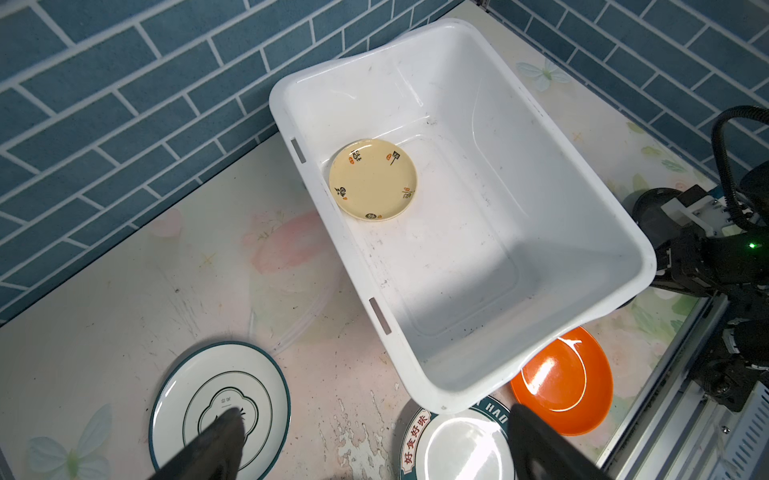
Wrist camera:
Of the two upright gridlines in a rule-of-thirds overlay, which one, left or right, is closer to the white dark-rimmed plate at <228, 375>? left
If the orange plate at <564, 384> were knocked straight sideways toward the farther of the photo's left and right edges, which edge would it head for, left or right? left
